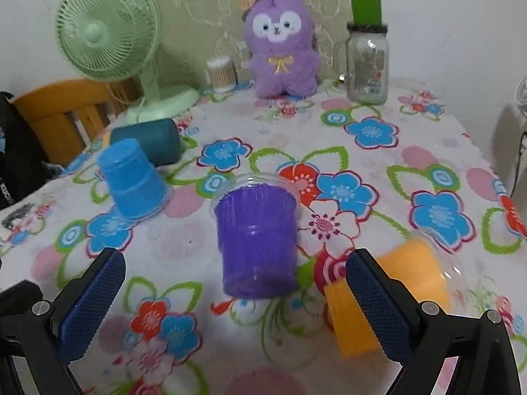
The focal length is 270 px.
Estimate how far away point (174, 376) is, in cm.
15.3
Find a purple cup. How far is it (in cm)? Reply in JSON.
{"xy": [257, 238], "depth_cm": 18.0}
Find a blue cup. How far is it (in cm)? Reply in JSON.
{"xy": [131, 179], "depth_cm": 27.0}
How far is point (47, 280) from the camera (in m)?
0.241
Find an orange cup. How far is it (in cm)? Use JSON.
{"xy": [418, 272], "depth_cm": 11.8}
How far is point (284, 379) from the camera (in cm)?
14.1
